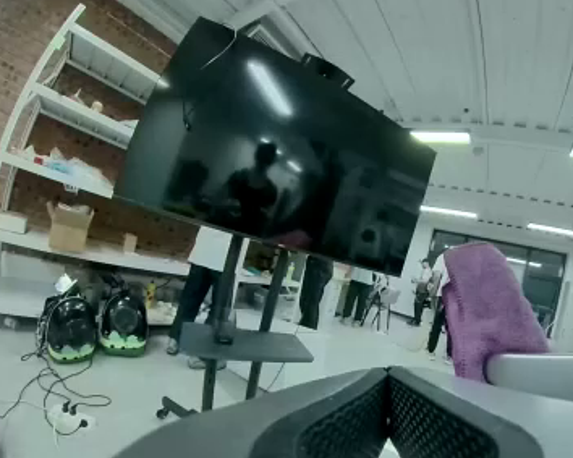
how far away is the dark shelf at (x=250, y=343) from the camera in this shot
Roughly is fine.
Around 88 centimeters.
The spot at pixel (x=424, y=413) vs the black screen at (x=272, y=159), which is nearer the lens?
The spot at pixel (x=424, y=413).
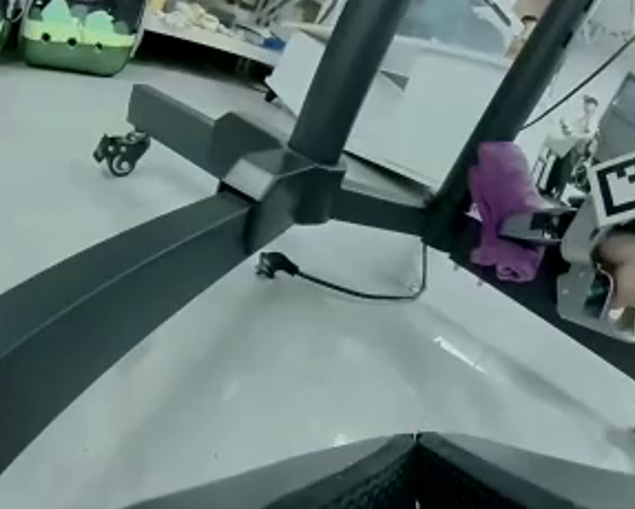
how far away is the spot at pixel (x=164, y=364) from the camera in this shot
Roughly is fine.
Around 25 centimeters.
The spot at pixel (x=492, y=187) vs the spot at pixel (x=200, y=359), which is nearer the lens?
The spot at pixel (x=200, y=359).
